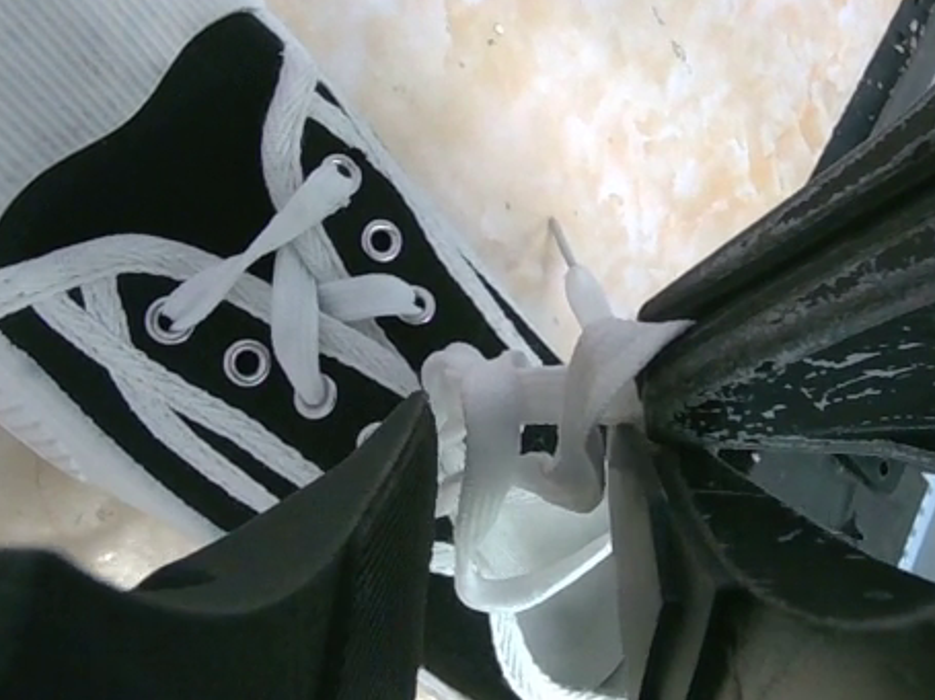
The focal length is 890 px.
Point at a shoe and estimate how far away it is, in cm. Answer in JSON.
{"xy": [144, 241], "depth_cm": 16.1}
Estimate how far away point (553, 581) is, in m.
0.159
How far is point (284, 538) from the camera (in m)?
0.083
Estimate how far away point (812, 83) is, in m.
0.360
